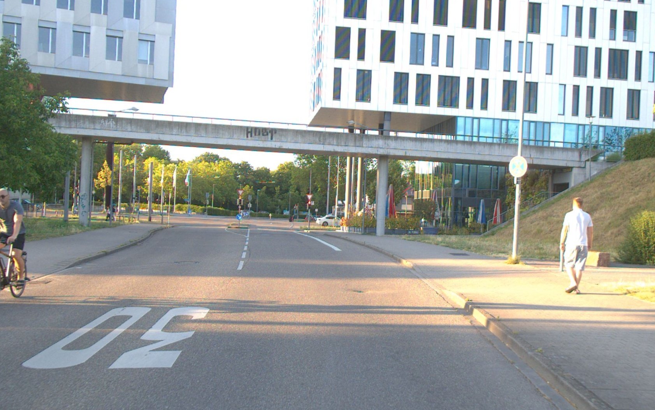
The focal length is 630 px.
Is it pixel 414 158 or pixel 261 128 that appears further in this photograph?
pixel 414 158

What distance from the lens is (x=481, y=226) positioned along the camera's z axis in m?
48.5

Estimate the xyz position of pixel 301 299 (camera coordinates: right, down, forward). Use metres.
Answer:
(-0.46, 1.60, 11.20)

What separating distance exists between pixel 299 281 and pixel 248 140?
1184 inches

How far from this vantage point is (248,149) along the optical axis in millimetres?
45499

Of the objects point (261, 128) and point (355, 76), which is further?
point (355, 76)

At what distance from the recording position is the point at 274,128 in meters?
46.8

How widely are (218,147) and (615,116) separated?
37.6 metres

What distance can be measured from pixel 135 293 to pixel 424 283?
622 cm

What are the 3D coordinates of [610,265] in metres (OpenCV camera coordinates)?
(8.49, 1.73, 18.83)

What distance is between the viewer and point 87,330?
310 inches

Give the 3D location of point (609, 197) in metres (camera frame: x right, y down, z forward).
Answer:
(16.50, -0.41, 36.74)

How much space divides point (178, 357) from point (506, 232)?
3550cm

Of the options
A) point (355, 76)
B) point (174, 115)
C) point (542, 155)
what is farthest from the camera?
point (355, 76)

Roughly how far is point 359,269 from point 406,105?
40897 mm

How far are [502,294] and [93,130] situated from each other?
3639cm

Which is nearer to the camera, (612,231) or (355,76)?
(612,231)

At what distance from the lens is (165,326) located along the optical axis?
8.32 metres

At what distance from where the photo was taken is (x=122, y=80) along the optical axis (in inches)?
2199

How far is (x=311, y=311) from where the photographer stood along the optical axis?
9763 mm

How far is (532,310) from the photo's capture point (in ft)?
31.1

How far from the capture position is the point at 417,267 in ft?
58.5

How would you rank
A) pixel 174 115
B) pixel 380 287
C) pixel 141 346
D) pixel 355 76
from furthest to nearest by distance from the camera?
pixel 355 76
pixel 174 115
pixel 380 287
pixel 141 346
